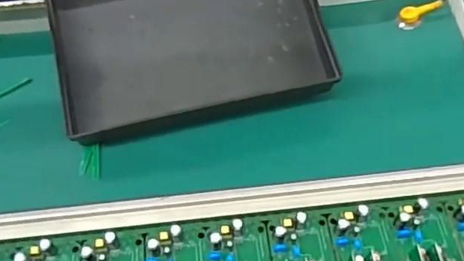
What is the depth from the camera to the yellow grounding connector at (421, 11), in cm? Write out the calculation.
Edges: (398, 15), (442, 6)
True span across the view ≈ 4.3 cm
Apparent span = √((442 - 398)² + (15 - 6)²) = 45 px
Focal length ≈ 540 px
Depth = focal length × true span / apparent span = 540 × 4.3 / 45 = 51.6 cm
